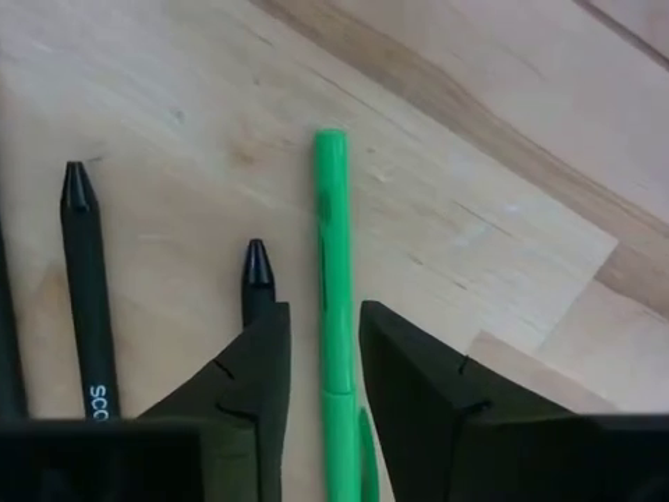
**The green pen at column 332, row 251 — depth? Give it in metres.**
0.128

